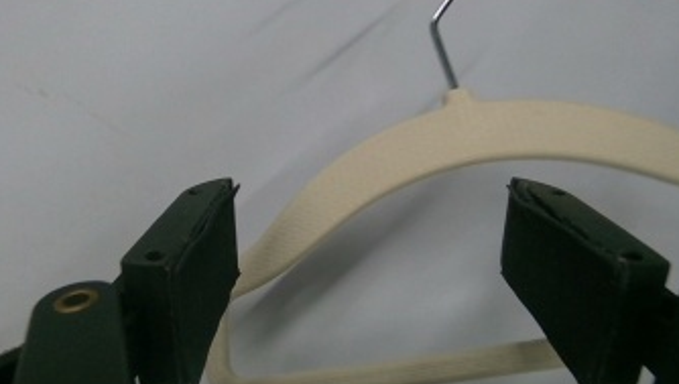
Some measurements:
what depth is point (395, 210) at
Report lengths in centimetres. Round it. About 16 cm.
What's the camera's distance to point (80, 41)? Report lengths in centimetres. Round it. About 19 cm.
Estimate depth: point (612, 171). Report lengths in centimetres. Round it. About 17 cm.
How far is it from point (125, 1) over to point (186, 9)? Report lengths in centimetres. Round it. About 3 cm.
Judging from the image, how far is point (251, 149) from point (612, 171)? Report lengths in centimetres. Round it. About 14 cm.
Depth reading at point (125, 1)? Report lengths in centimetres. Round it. About 20 cm.
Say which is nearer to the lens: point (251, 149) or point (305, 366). Point (305, 366).
